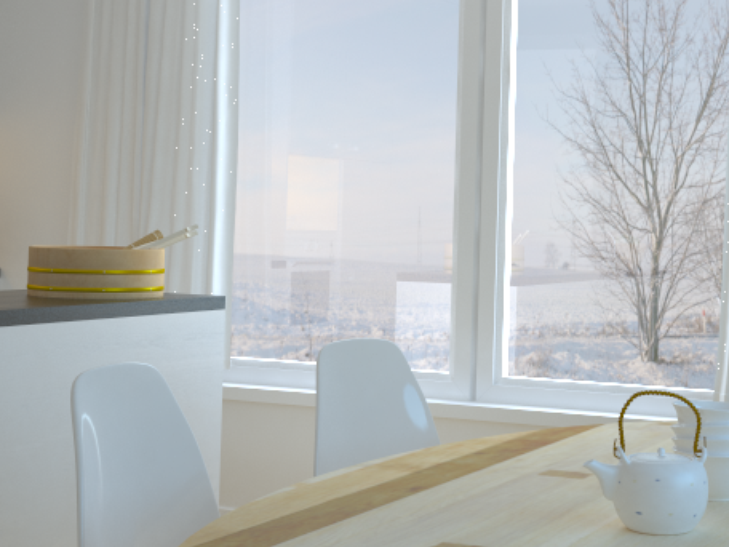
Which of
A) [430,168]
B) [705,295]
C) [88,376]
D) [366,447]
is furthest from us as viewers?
[430,168]

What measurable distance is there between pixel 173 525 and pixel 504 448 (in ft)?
2.19

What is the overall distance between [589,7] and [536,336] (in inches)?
46.6

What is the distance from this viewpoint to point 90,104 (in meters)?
5.77

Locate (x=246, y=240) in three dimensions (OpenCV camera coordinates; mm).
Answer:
(-451, -130, 5609)

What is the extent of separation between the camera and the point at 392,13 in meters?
5.28

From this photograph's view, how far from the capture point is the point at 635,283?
15.9 feet

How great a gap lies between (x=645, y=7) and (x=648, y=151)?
50 cm

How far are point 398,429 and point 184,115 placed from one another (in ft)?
7.81

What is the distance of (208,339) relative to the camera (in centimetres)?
425

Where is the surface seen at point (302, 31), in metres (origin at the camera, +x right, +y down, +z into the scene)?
(-0.24, -0.93, 5.47)

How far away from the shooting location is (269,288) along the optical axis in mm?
5562

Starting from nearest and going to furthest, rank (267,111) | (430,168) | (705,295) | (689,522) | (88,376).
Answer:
1. (689,522)
2. (88,376)
3. (705,295)
4. (430,168)
5. (267,111)

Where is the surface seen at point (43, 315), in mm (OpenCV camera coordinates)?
(-783, 101, 3632)

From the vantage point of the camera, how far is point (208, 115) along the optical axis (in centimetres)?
552

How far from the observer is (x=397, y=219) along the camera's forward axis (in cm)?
529

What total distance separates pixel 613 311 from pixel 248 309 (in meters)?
1.49

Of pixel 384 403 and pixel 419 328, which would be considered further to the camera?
pixel 419 328

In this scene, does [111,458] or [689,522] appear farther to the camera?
[111,458]

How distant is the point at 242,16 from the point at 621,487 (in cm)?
383

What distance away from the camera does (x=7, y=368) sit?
3.53 m

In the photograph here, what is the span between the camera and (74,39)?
231 inches

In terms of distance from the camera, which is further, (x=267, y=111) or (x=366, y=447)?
(x=267, y=111)
